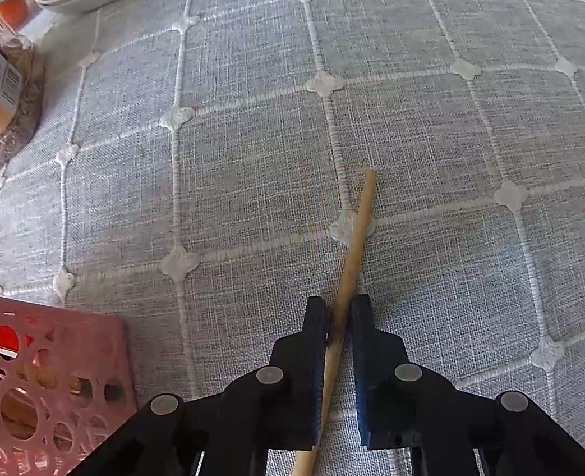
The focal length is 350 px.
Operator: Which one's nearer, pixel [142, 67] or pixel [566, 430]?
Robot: Pixel [566, 430].
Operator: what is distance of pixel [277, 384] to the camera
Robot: About 78 millimeters.
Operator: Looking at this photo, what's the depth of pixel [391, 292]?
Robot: About 125 millimeters.
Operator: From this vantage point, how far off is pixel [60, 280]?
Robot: About 146 millimeters.
